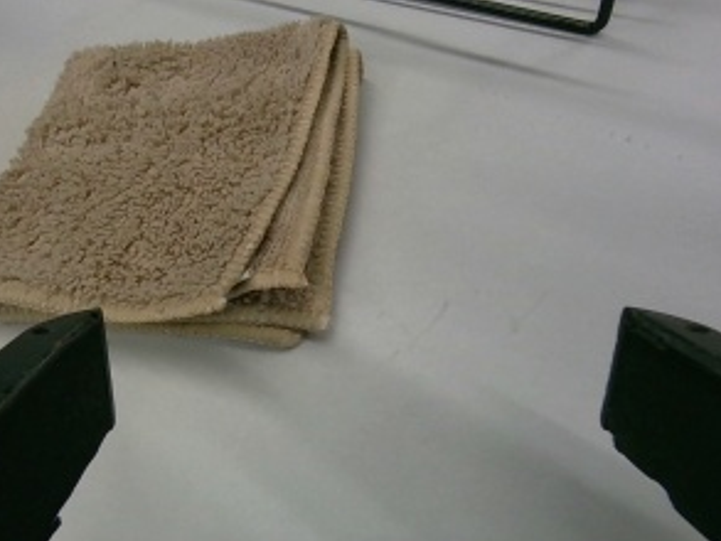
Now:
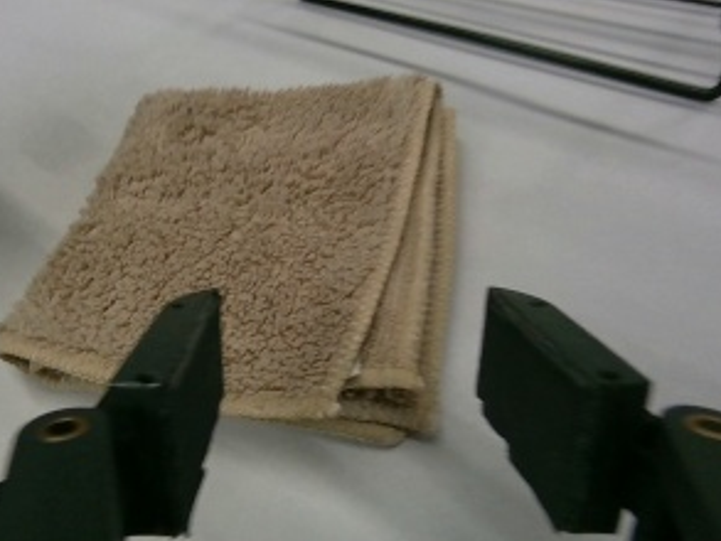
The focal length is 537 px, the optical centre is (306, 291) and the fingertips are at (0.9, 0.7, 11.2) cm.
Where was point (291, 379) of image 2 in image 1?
[189, 286]
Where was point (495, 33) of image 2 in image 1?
out of view
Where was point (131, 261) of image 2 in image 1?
[55, 200]
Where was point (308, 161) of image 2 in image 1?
[222, 102]
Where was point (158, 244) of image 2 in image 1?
[81, 183]
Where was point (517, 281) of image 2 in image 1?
[412, 201]
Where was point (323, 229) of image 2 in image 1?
[233, 162]
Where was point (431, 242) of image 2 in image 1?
[328, 165]
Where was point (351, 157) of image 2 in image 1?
[259, 96]
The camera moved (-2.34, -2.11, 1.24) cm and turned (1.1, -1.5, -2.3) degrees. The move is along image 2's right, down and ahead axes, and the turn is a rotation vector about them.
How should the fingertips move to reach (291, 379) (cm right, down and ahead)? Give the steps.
In image 1: (189, 286)
Lens distortion: small
Without the rotation = (189, 286) rotated by (-1.1, 1.5, 2.3) degrees = (204, 292)
Parallax in x = 204 - 291 = -87 px
Pixels from centre = 204 - 306 = -102 px
Depth = (focal length × move right - pixels from centre × move ahead) / parallax = (537 × (-2.34) - (-102) × 1.24) / (-87) = (-1256.58 - (-126.48)) / (-87) = -1130.1 / (-87) = 13.0 cm
Right of the camera = (x - centre x) × depth / focal length = (291 - 306) × 13.0 / 537 = -0.4 cm
Down from the camera = (y - centre y) × depth / focal length = (379 - 291) × 13.0 / 537 = 2.1 cm
Offset = (right, down, depth) - fingertips = (-0.4, 2.1, 13.0) - (0.9, 0.7, 11.2) = (-1.3, 1.4, 1.8) cm
Between the fingers? no
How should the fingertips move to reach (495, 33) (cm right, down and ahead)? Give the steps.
In image 1: out of view, so can't triangulate
Depth ≈ 22.7 cm
Right of the camera ≈ 8.1 cm
Down from the camera ≈ -11.1 cm
Offset = (right, down, depth) - fingertips = (8.1, -11.1, 22.7) - (0.9, 0.7, 11.2) = (7.2, -11.8, 11.5) cm
Between the fingers? no
